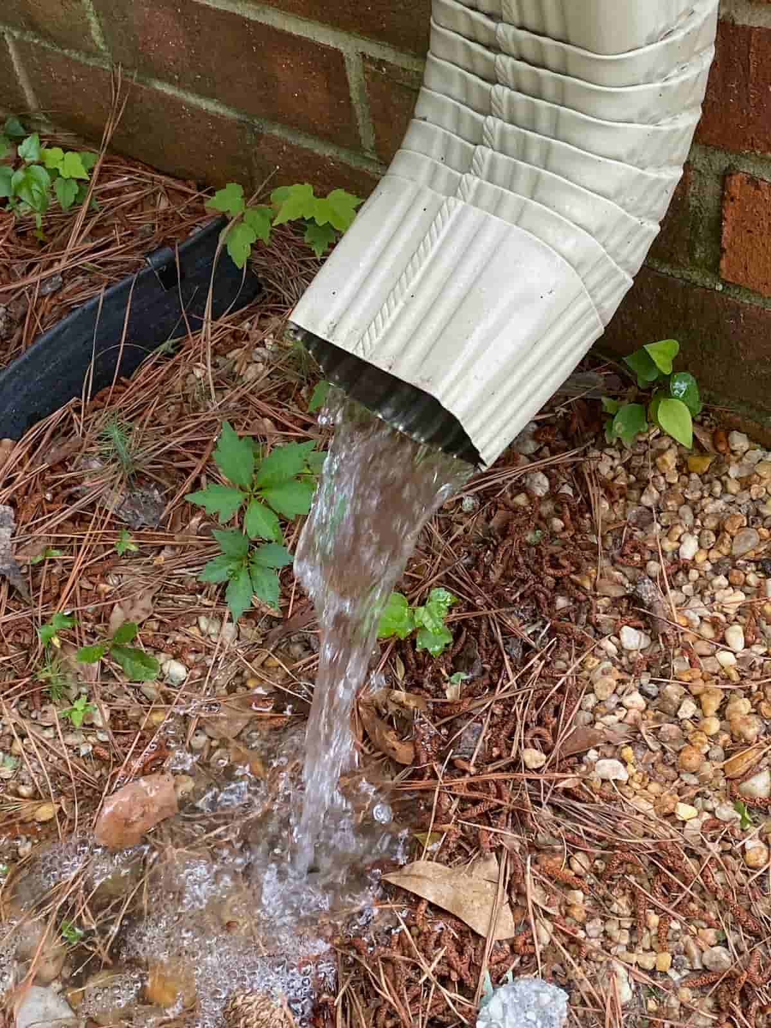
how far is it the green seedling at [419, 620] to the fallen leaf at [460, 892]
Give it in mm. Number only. 139
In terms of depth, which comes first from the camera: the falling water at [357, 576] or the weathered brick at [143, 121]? falling water
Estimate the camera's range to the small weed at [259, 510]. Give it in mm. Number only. 792
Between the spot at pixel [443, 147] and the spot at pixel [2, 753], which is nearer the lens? spot at pixel [443, 147]
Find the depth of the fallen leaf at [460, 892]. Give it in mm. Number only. 753
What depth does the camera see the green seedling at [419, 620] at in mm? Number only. 808
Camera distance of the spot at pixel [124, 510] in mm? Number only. 885
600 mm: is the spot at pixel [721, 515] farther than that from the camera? Yes
